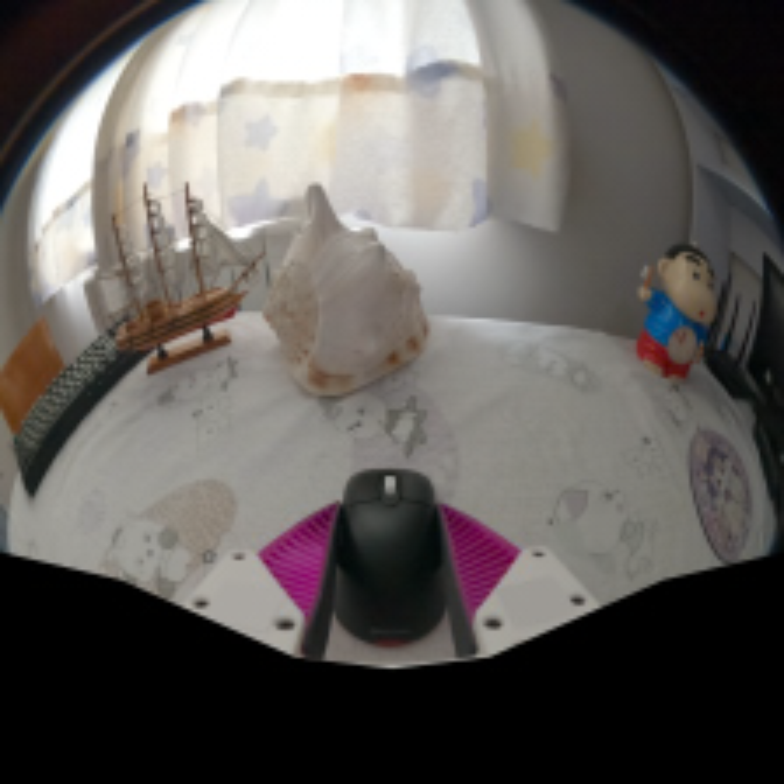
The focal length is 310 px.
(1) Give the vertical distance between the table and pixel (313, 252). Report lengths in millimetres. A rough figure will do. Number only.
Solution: 123
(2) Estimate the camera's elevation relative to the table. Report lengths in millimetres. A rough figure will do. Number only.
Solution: 198
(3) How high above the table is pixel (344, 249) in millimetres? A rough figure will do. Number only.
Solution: 128
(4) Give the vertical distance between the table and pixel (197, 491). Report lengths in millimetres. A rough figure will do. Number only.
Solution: 0
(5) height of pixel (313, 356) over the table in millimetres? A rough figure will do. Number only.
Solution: 34
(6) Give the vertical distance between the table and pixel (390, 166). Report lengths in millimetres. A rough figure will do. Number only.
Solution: 212
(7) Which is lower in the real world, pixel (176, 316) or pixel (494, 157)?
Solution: pixel (176, 316)
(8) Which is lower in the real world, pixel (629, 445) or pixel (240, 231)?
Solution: pixel (629, 445)
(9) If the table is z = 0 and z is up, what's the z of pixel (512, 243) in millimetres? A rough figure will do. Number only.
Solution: 77
